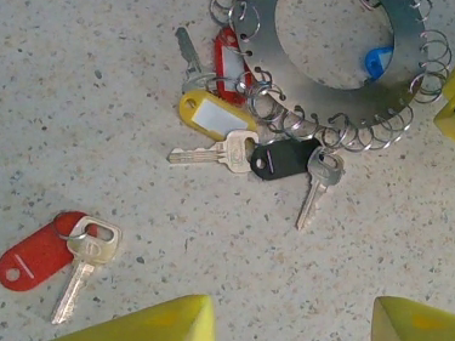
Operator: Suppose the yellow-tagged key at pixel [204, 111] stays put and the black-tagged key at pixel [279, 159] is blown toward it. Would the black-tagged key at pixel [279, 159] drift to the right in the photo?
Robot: no
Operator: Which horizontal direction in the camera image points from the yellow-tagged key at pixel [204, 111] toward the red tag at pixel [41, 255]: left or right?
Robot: left
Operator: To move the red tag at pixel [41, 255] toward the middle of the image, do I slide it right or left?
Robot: right
